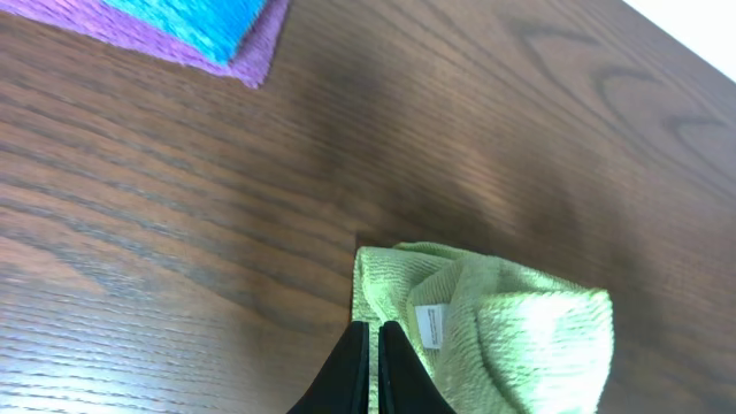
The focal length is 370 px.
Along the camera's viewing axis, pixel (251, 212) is 7.5 in out.
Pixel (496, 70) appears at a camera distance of 10.8 in.
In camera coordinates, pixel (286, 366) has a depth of 7.4 in.
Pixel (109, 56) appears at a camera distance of 6.9 in.
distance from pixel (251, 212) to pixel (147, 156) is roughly 2.1 in
